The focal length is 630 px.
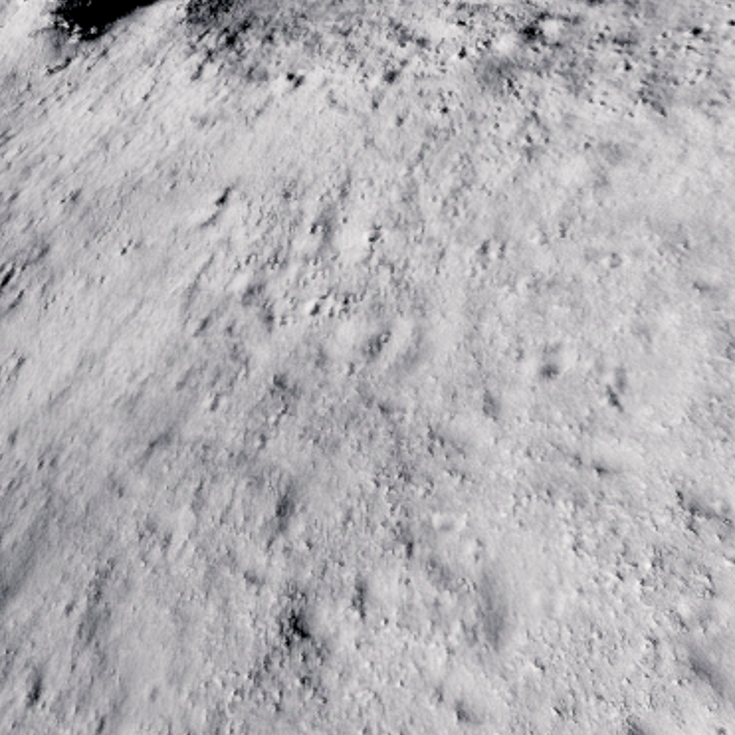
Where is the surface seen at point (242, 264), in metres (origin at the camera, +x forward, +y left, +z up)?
(17.93, 3.64, 2.88)

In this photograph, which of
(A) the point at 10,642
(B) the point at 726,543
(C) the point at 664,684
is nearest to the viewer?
(C) the point at 664,684

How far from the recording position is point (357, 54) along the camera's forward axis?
84.9 feet

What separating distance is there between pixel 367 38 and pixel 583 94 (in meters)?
12.2

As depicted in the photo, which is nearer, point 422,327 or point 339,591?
point 339,591

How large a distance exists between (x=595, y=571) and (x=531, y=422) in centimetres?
290

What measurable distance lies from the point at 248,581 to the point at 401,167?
12.8 m

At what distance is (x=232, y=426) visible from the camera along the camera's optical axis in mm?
13398

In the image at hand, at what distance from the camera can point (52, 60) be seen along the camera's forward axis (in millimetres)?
42872

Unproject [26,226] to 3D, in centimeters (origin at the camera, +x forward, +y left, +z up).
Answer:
(2424, 1366, 558)

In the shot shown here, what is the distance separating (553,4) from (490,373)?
15993mm

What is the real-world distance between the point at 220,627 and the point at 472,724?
4238 millimetres

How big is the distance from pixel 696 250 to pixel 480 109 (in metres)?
9.01

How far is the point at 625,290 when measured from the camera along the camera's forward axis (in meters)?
12.5

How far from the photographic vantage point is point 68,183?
26234 millimetres

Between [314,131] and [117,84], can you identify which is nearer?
[314,131]

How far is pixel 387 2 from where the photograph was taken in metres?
29.2

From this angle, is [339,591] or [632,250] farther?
[632,250]

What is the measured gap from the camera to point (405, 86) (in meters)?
22.4

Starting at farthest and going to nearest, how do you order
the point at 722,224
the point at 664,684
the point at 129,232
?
the point at 129,232, the point at 722,224, the point at 664,684

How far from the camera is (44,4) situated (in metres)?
49.9

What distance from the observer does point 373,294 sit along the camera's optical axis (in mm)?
15170

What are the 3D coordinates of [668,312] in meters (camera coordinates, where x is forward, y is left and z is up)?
(11.80, -5.11, 0.91)
